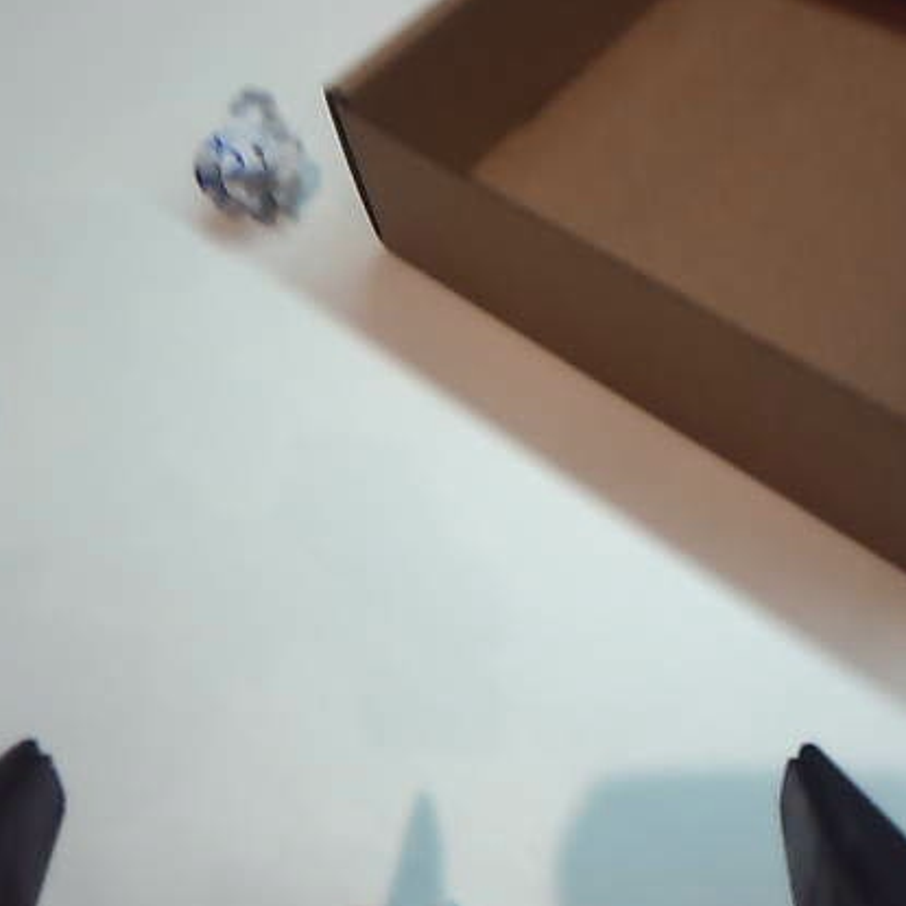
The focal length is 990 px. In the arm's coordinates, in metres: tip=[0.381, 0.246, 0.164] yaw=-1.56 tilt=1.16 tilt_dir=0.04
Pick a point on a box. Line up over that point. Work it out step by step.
Box: at (682, 365)
Where the gripper would land: below the image
Offset right in the image ≈ 0.037 m
Offset up in the image ≈ 0.114 m
Image right, in the arm's axes = (cos(yaw), sin(yaw)) = (cos(-1.56), sin(-1.56)) = (0.011, -1.000)
Image up, in the arm's axes = (-sin(yaw), cos(yaw)) = (1.000, 0.011)
Move = offset right * image right + offset up * image up = 0.037 * (0.011, -1.000) + 0.114 * (1.000, 0.011) = (0.114, -0.036) m
New position = tip + move = (0.381, 0.246) + (0.114, -0.036) = (0.495, 0.210) m
Distance to move = sqrt(0.114^2 + (-0.036)^2) = 0.120 m
Lined up before the move (within 0.02 m)? 0.120 >= 0.02, so no
